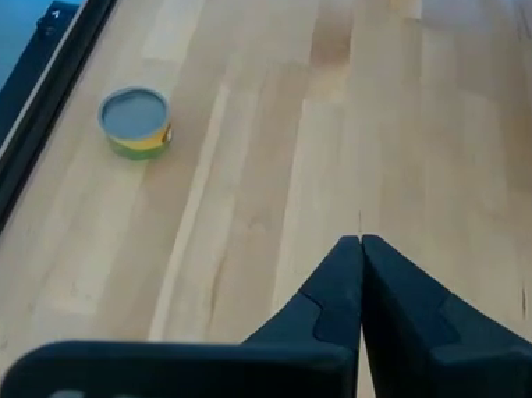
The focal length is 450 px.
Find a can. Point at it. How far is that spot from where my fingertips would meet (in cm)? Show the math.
Where the fingertips would meet: pixel (356, 255), depth ≈ 11.0 cm
Can: pixel (135, 121), depth ≈ 43.1 cm
Forward = object depth - fingertip depth = 43.1 - 11.0 = 32.1 cm
Right of the fingertips ≈ -18.2 cm
Down from the fingertips ≈ -7.1 cm
Total distance = sqrt(forward^2 + right^2 + down^2) = sqrt(32.1^2 + (-18.2)^2 + (-7.1)^2) = 37.6 cm
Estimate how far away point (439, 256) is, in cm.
44.0
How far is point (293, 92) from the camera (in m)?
0.52
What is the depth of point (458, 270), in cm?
43.6
